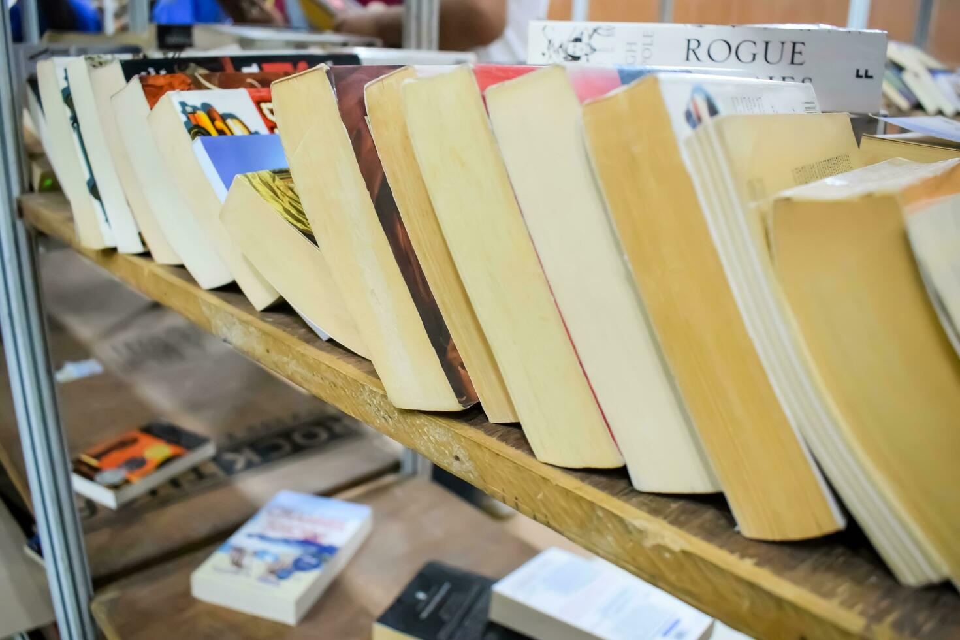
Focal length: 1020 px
Measure the thick book near column 706, row 292 for me, longest side.
Answer: About 19.3 centimetres.
What is the longest dimension of the colorful book cover near column 392, row 221?
Answer: It comes to about 17.7 centimetres.
Distance from the beige book near column 766, row 309 to the paperback book near column 282, row 556?
Answer: It's about 66.9 centimetres.
How broad is the paperback book near column 282, row 556?
Answer: Something like 10.3 centimetres.
